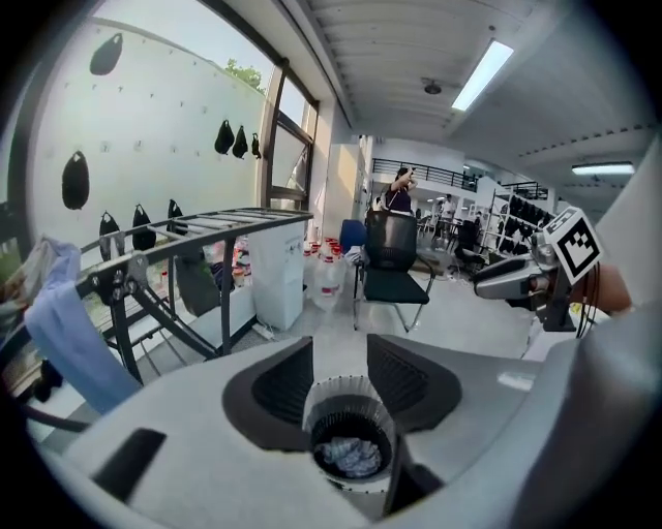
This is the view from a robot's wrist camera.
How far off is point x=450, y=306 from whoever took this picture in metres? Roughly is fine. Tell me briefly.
The distance between the lens and point x=450, y=306 is 1.7 m.
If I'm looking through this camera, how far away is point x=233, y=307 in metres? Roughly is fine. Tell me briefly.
Point x=233, y=307 is at a depth of 0.9 m.
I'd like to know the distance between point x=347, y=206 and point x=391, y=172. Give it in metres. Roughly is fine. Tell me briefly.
distance from point x=347, y=206 to point x=391, y=172 is roughly 6.8 m
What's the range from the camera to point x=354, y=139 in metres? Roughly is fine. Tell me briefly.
Looking through the camera, point x=354, y=139 is about 3.2 m away.
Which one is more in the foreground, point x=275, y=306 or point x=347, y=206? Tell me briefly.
Of point x=347, y=206 and point x=275, y=306, the one nearer the lens is point x=275, y=306.
